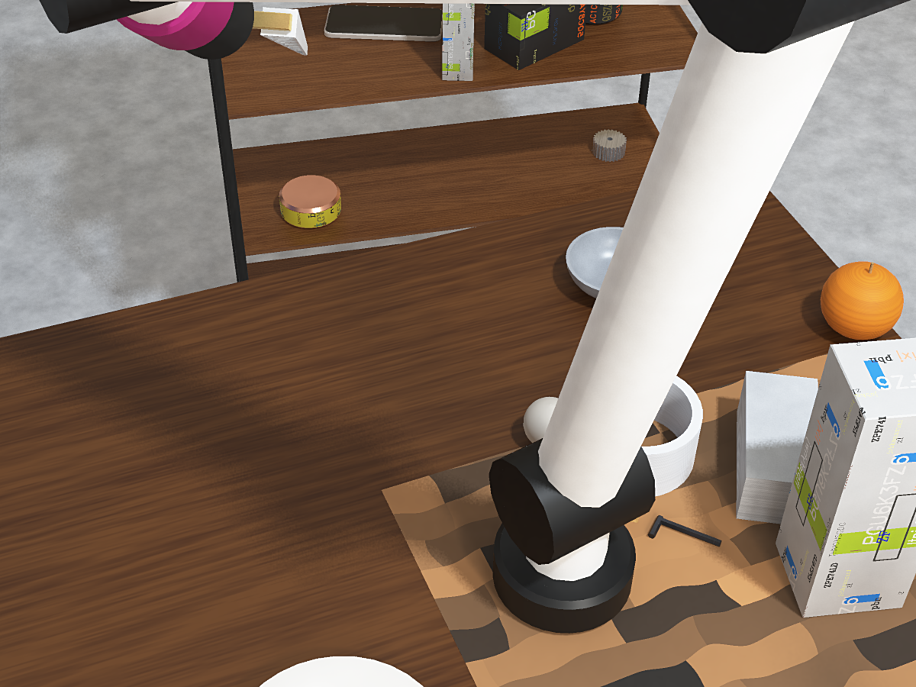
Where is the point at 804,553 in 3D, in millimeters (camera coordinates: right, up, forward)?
(233, -142, 922)

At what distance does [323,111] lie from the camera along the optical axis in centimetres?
290.5

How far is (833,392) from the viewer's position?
0.845 metres

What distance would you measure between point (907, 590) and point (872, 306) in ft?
0.852

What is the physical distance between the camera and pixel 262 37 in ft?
6.047

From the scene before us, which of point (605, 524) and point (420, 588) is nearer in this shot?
point (605, 524)

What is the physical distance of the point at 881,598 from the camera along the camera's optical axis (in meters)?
0.930

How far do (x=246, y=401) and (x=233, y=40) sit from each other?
0.292 meters

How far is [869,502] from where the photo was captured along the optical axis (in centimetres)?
85.4

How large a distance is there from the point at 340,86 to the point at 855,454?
1.092 meters

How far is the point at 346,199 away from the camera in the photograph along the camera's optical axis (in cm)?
195.1

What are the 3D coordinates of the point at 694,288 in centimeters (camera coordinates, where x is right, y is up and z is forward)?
(11.5, 2.7, 66.6)

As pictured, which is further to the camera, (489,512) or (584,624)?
(489,512)

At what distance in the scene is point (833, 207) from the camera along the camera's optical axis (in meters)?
2.685

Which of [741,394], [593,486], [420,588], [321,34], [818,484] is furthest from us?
[321,34]

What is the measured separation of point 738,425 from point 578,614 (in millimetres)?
231

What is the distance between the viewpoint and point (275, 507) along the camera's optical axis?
1.000 meters
